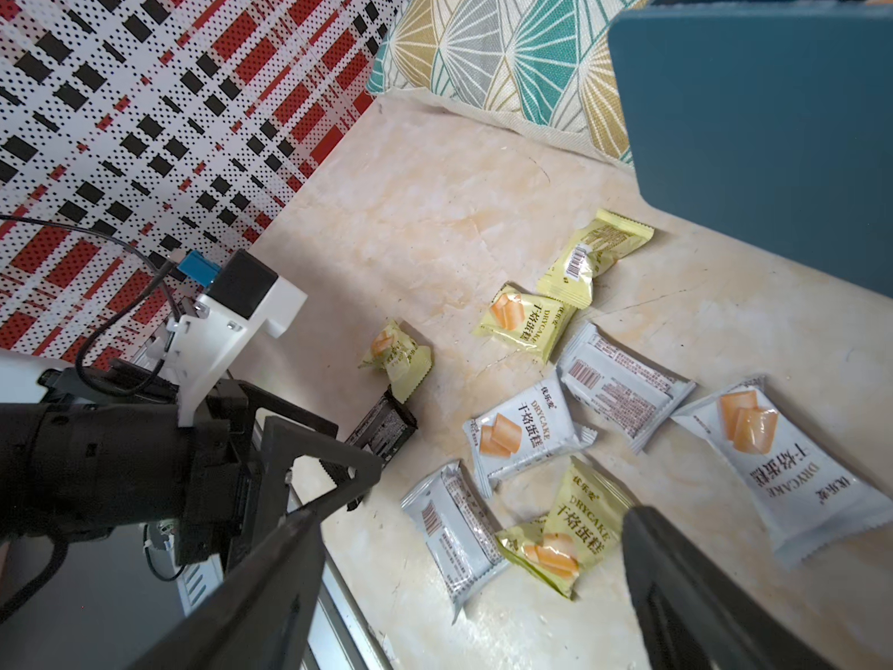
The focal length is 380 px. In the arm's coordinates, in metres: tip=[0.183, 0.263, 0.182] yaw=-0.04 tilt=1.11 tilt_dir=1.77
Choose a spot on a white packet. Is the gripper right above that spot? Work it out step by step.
White packet: pixel (815, 504)
Spot straight below the gripper: (584, 573)
Error right in the image ≈ 0.113 m
Error up in the image ≈ 0.027 m
Image right, in the arm's axes = (cos(yaw), sin(yaw)) = (cos(-0.04), sin(-0.04)) = (0.999, -0.040)
Image up, in the arm's axes = (-sin(yaw), cos(yaw)) = (0.040, 0.999)
Move = error right × image right + error up × image up = 0.113 × (0.999, -0.040) + 0.027 × (0.040, 0.999) = (0.114, 0.022) m
New position = tip + move = (0.183, 0.263) + (0.114, 0.022) = (0.297, 0.285) m
Distance to move = √(0.114² + 0.022²) = 0.116 m
Lined up (within 0.02 m)? 0.116 ≥ 0.02, so no
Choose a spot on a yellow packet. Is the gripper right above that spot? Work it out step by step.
Yellow packet: pixel (614, 235)
Spot straight below the gripper: (584, 573)
Error right in the image ≈ 0.056 m
Error up in the image ≈ 0.202 m
Image right, in the arm's axes = (cos(yaw), sin(yaw)) = (cos(-0.04), sin(-0.04)) = (0.999, -0.040)
Image up, in the arm's axes = (-sin(yaw), cos(yaw)) = (0.040, 0.999)
Move = error right × image right + error up × image up = 0.056 × (0.999, -0.040) + 0.202 × (0.040, 0.999) = (0.064, 0.200) m
New position = tip + move = (0.183, 0.263) + (0.064, 0.200) = (0.247, 0.463) m
Distance to move = √(0.064² + 0.200²) = 0.210 m
Lined up (within 0.02 m)? 0.210 ≥ 0.02, so no
